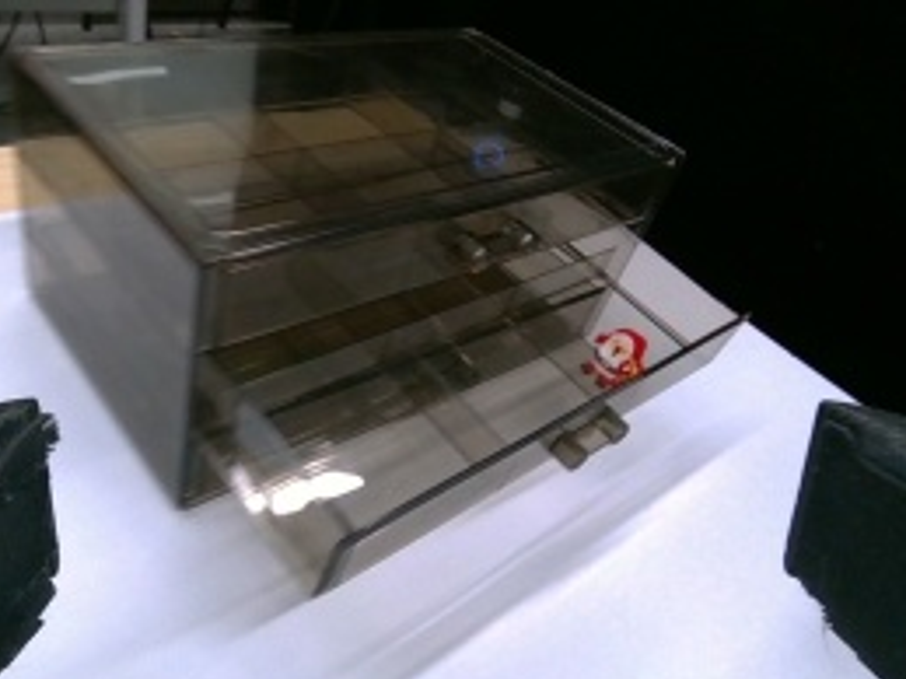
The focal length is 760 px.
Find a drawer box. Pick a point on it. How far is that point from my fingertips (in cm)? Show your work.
Where the fingertips would meet: at (439, 464), depth ≈ 11.2 cm
Drawer box: at (341, 211), depth ≈ 22.5 cm
Forward = object depth - fingertip depth = 22.5 - 11.2 = 11.3 cm
Right of the fingertips ≈ -1.8 cm
Down from the fingertips ≈ -6.8 cm
Total distance = √(forward² + right² + down²) = √(11.3² + (-1.8)² + (-6.8)²) = 13.3 cm
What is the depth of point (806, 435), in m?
0.39
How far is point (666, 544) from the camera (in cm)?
30.7
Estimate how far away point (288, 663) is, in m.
0.23
